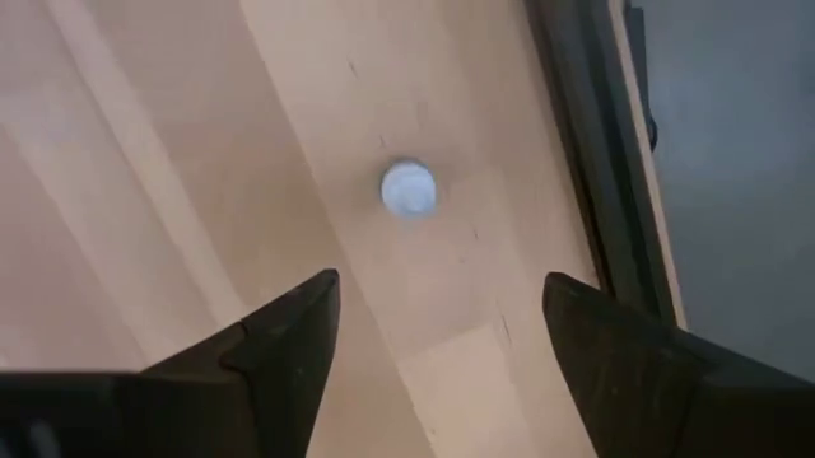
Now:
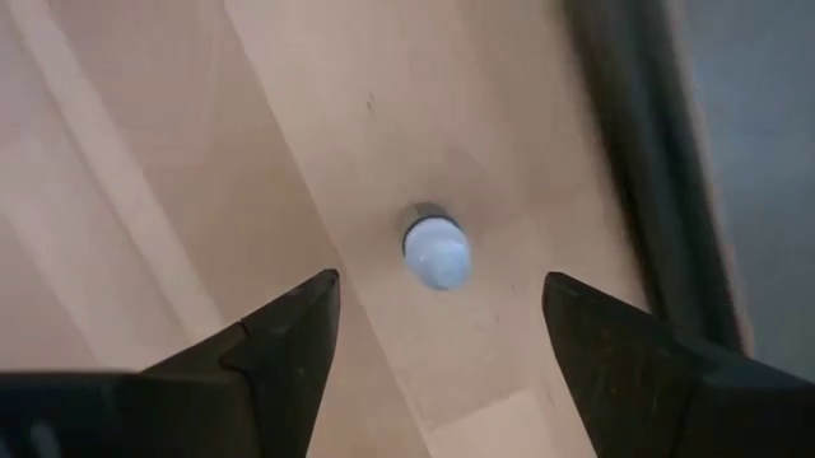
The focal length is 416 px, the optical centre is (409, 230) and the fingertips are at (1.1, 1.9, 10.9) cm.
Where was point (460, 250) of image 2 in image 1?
[428, 186]
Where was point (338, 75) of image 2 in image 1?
[324, 39]
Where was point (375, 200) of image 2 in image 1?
[356, 151]
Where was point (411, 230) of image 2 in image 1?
[387, 172]
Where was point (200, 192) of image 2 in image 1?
[202, 144]
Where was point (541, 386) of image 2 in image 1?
[499, 320]
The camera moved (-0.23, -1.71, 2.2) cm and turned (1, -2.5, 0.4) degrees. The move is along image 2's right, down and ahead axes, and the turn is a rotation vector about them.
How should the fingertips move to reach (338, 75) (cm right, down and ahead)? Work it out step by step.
Same point in image 1: (324, 39)
Lens distortion: small, but the parallax is too slight for a reliable depth
Depth by eye ≈ 12.9 cm
Right of the camera = (x - centre x) · depth / focal length = (338 - 409) · 12.9 / 416 = -2.2 cm
Down from the camera = (y - centre y) · depth / focal length = (75 - 230) · 12.9 / 416 = -4.8 cm
From the fingertips = (right, down, depth) - fingertips = (-2.2, -4.8, 12.9) - (1.1, 1.9, 10.9) = (-3.3, -6.7, 2.0) cm
Between the fingers? no
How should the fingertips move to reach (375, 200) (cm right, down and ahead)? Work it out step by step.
Same point in image 1: (356, 151)
Lens distortion: small
Corrected for the turn = (356, 151) rotated by (-1, 2.5, -0.4) degrees = (374, 159)
Shift in y = 159 - 200 = -41 px
Pixels from centre = 159 - 230 = -71 px
Depth = (focal length · move down - pixels from centre · move ahead) / shift = (416 · (-1.71) - (-71) · 2.2) / (-41) = (-711.36 - (-156.2)) / (-41) = -555.16 / (-41) = 13.5 cm
Right of the camera = (x - centre x) · depth / focal length = (375 - 409) · 13.5 / 416 = -1.1 cm
Down from the camera = (y - centre y) · depth / focal length = (200 - 230) · 13.5 / 416 = -1.0 cm
From the fingertips = (right, down, depth) - fingertips = (-1.1, -1.0, 13.5) - (1.1, 1.9, 10.9) = (-2.2, -2.9, 2.6) cm
Between the fingers? no
